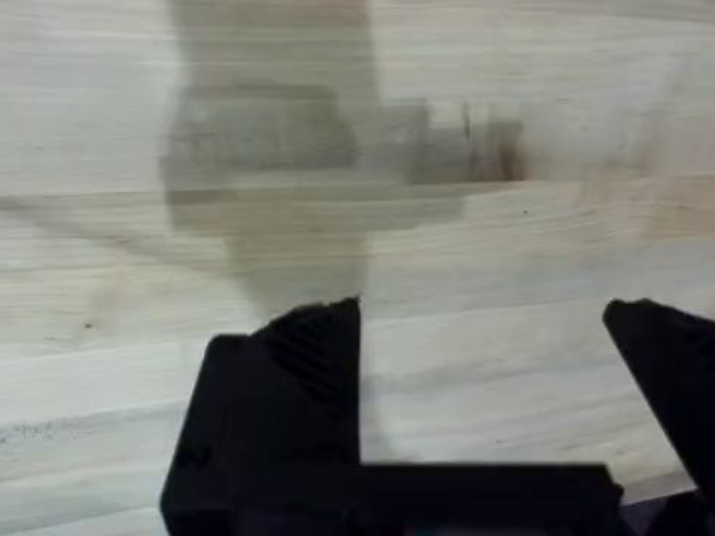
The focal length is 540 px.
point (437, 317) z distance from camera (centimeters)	36
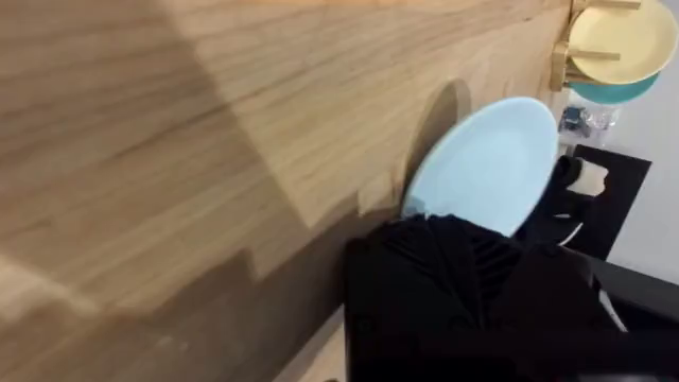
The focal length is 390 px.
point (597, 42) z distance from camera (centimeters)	49
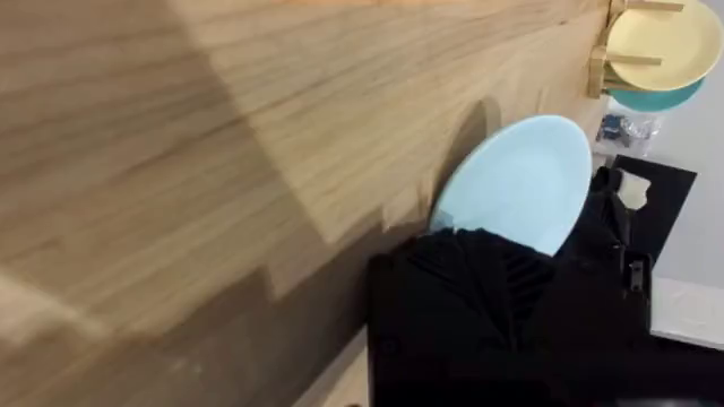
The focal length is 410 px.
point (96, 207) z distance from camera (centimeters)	7
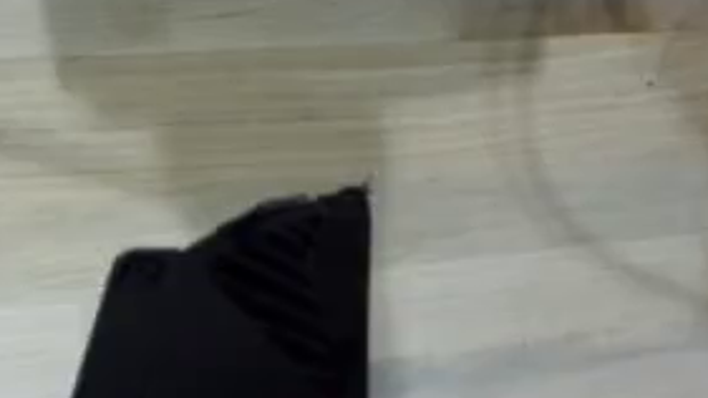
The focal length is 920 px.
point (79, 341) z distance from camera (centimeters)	33
